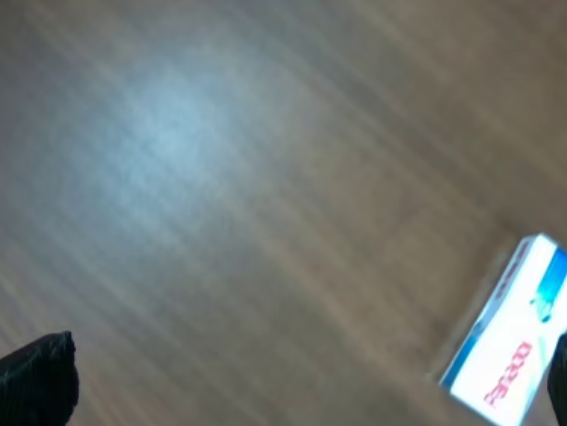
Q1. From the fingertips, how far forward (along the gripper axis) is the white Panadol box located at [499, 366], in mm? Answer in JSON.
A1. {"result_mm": 157}

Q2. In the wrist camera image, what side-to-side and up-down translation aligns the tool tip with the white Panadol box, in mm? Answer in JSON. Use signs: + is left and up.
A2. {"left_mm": -116, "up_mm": -166}

